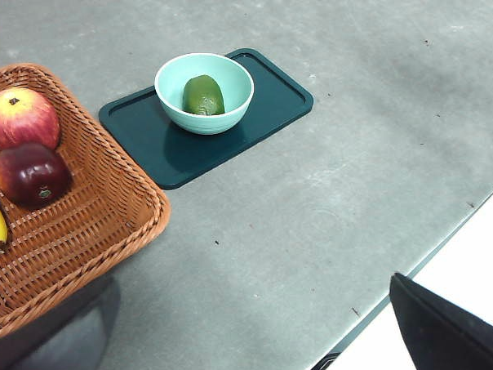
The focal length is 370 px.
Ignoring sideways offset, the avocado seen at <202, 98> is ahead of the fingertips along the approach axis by 36.7 centimeters.
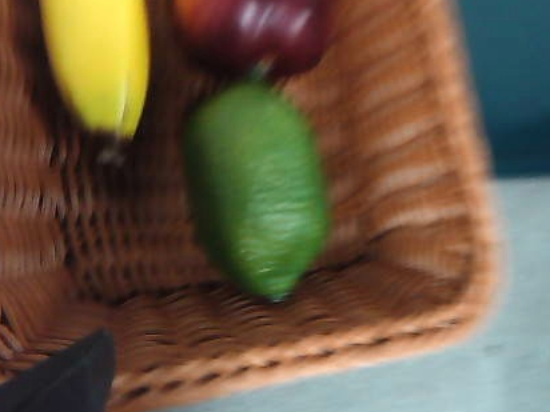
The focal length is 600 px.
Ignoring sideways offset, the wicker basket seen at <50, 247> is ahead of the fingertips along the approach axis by 10.7 centimeters.
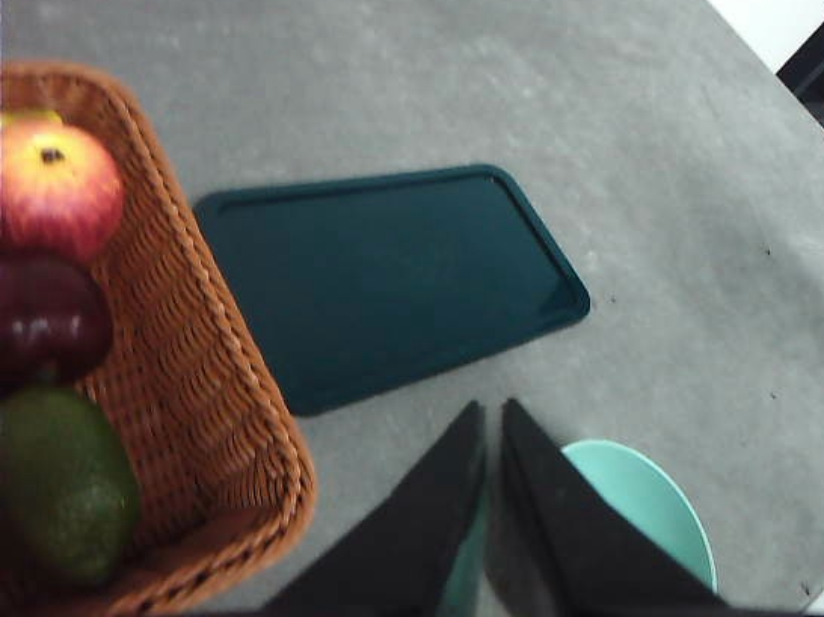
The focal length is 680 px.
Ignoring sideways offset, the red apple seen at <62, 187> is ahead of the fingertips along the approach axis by 20.5 centimeters.
